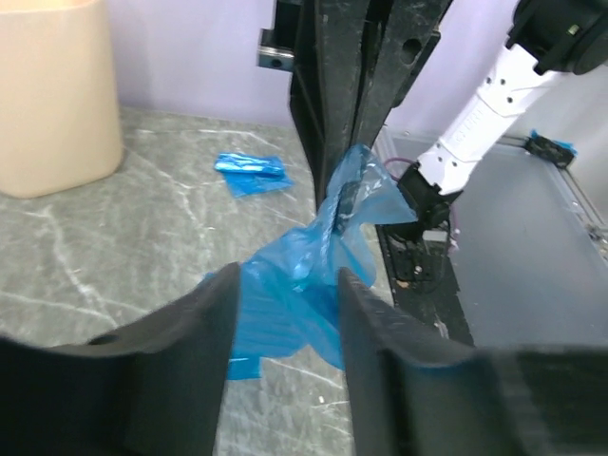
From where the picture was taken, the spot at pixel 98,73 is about 44.1 cm away.
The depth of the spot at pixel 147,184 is 59.1 cm.
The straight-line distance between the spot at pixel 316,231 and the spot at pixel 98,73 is 42.2 cm.
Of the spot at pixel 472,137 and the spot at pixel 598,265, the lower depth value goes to the spot at pixel 472,137.
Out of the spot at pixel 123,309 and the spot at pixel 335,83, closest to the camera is the spot at pixel 335,83.
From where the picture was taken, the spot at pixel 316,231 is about 15.9 cm away.
